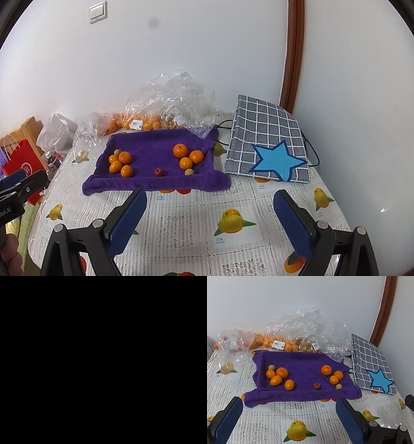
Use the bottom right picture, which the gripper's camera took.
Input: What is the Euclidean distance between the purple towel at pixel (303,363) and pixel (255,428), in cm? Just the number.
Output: 31.8
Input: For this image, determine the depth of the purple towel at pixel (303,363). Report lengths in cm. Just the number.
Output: 50.8
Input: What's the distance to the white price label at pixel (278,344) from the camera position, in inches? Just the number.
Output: 21.7
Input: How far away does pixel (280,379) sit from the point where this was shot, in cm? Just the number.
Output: 38.2
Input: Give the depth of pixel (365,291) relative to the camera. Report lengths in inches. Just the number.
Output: 23.6
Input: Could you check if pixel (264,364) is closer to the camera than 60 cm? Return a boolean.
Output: true
